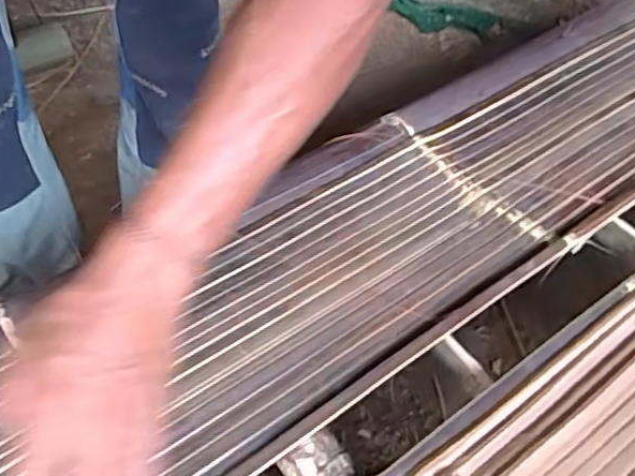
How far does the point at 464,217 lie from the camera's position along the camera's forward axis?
0.639m

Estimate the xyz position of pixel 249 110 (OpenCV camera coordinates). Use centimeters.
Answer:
(-3.6, -6.3, 33.0)

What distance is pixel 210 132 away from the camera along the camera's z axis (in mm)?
329

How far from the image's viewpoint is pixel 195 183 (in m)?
0.331

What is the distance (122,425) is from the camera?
32.5 cm

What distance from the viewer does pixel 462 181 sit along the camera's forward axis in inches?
26.25

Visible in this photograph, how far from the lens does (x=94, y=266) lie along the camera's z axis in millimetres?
331

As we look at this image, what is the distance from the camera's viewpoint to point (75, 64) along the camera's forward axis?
1270 millimetres

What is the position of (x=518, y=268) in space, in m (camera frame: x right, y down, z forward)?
(0.170, 0.028, 0.588)

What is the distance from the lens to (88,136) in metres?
1.143

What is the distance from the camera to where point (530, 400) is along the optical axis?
497 mm

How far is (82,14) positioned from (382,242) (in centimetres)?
105.2

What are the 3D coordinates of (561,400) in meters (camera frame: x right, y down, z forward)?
(0.176, 0.120, 0.499)
